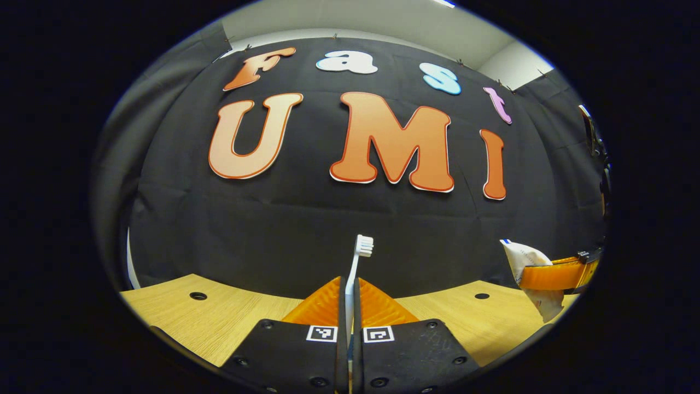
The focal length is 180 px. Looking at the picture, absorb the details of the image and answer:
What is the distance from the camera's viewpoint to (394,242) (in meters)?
0.491

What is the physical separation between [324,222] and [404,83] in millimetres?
679

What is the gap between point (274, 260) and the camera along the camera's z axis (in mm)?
442

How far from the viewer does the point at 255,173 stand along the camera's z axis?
43.6 cm

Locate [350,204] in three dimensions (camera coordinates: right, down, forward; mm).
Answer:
(0, 1, 478)

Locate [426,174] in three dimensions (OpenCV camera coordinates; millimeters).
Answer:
(235, -104, 503)

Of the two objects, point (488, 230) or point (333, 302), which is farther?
point (488, 230)

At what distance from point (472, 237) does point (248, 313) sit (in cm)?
78.6

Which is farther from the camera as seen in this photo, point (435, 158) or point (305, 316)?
point (435, 158)

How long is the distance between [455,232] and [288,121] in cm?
68.7

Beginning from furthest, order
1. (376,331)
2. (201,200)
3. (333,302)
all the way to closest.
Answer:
(201,200) > (333,302) > (376,331)

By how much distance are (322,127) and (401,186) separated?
30.7cm

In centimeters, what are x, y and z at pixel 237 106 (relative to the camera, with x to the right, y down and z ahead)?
(-40.7, -39.4, 43.3)

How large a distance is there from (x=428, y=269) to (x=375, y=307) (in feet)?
1.682

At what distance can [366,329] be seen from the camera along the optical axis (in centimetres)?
6.4

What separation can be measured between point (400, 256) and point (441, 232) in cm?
17.0

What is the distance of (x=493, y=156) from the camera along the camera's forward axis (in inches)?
21.21

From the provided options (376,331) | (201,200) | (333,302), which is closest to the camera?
(376,331)

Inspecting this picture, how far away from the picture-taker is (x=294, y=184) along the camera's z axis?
1.502ft

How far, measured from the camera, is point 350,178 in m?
0.467

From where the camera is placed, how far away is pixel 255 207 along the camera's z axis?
0.443 m

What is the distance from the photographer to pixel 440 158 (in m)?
0.513
